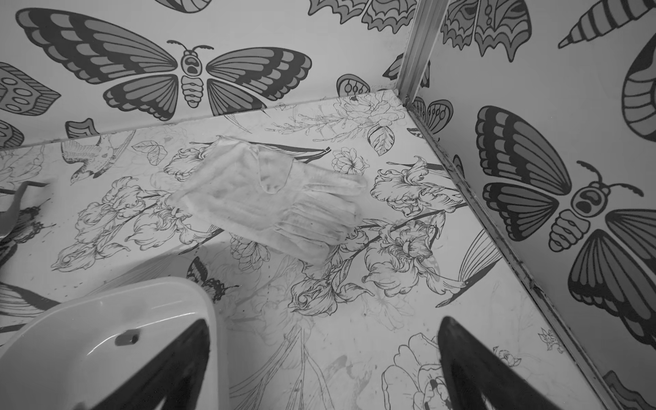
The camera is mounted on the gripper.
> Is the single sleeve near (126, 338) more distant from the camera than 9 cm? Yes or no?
Yes
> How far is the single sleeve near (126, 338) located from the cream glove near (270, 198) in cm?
19.8 cm
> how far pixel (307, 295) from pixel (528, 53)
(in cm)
36.3 cm
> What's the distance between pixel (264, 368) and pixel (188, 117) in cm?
41.4 cm
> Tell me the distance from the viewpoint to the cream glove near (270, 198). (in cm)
31.8 cm
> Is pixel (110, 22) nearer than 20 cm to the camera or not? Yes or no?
No
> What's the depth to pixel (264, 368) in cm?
22.0 cm
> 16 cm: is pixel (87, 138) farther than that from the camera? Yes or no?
Yes
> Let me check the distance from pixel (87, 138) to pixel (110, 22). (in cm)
18.0 cm
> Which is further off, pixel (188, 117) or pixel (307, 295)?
Pixel (188, 117)
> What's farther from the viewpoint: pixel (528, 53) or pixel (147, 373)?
Pixel (528, 53)
